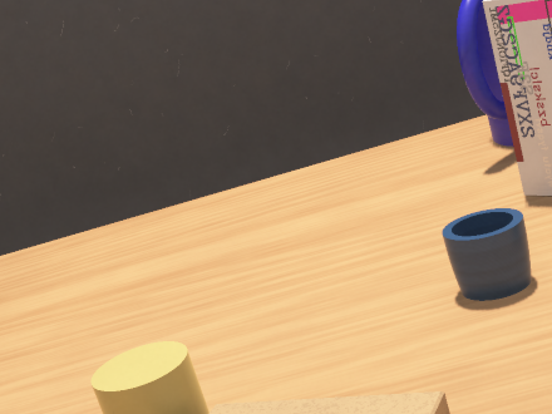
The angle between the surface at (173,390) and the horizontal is 90 deg.
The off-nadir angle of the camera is 74 deg.
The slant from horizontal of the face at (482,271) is 86 deg.
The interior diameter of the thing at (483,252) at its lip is 0.024 metres.
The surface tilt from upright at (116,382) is 90 deg.
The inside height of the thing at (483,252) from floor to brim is 0.024 metres.
